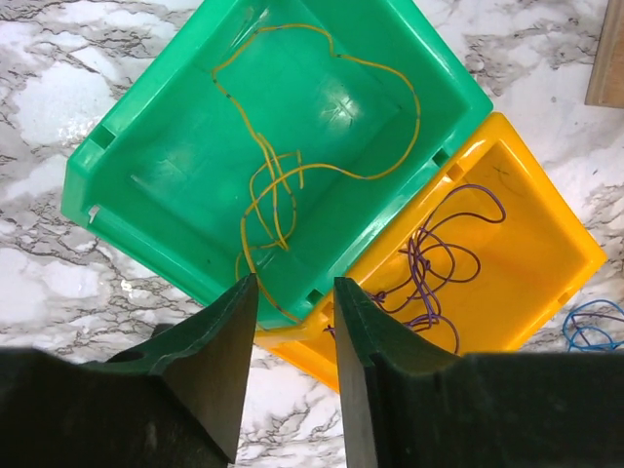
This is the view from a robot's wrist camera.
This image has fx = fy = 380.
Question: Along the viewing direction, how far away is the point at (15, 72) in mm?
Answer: I'd estimate 199 mm.

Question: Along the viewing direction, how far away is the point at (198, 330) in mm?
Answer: I'd estimate 91 mm.

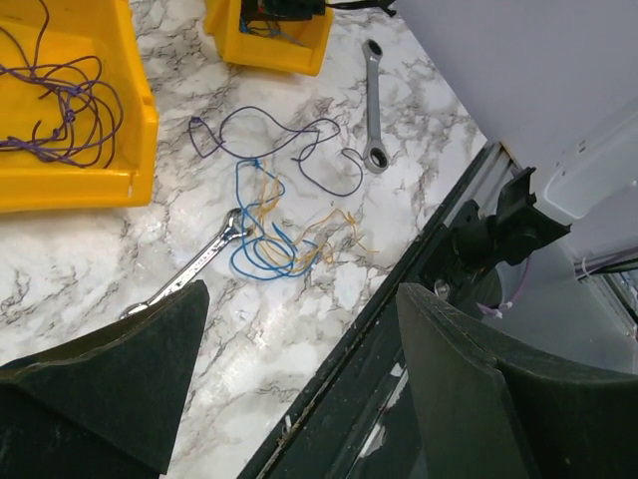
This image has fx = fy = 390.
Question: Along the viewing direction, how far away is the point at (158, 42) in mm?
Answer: I'd estimate 382 mm.

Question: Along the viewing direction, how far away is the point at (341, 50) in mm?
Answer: I'd estimate 551 mm.

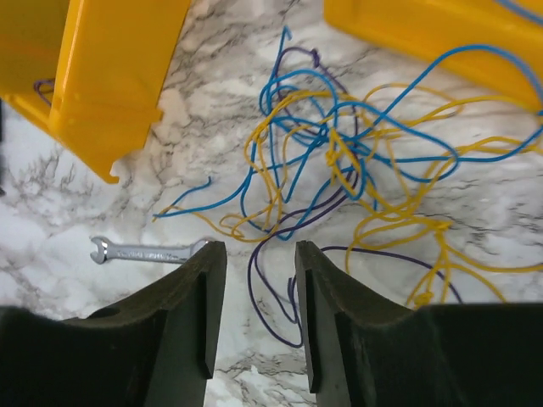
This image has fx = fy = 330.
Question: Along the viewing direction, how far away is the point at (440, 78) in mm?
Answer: I'd estimate 163 mm.

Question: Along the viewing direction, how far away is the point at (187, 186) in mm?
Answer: I'd estimate 247 mm.

